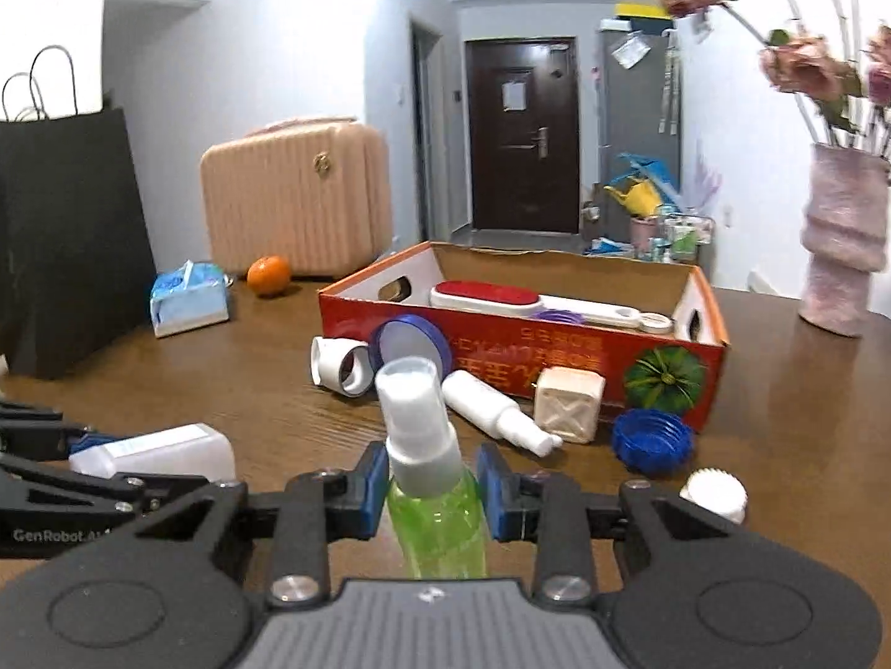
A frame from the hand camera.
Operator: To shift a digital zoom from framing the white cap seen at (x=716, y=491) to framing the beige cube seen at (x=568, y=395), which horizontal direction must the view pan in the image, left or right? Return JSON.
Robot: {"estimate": "left"}
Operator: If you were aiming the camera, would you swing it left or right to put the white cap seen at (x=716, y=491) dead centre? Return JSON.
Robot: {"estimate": "right"}
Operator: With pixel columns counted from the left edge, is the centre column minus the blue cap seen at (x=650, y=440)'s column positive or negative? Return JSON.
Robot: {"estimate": "negative"}
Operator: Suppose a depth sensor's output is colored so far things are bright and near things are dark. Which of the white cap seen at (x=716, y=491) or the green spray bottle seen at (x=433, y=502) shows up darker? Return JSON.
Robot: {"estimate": "the green spray bottle"}
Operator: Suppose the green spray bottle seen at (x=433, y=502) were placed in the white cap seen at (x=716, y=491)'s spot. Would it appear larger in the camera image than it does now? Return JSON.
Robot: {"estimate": "no"}
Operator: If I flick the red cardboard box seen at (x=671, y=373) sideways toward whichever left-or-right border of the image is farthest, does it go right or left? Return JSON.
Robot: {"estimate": "left"}
